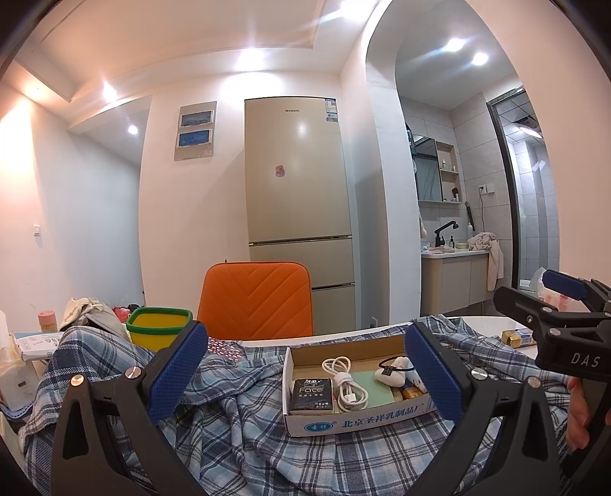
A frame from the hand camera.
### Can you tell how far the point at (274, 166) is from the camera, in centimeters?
I'd say 110.6 cm.

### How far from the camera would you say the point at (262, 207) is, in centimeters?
Around 110.6 cm.

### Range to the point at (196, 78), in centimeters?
145.2 cm or so.

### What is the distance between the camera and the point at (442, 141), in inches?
It's 69.4 in away.

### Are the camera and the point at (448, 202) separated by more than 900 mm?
yes

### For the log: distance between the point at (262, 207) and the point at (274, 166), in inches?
Around 8.6 in, point to point.

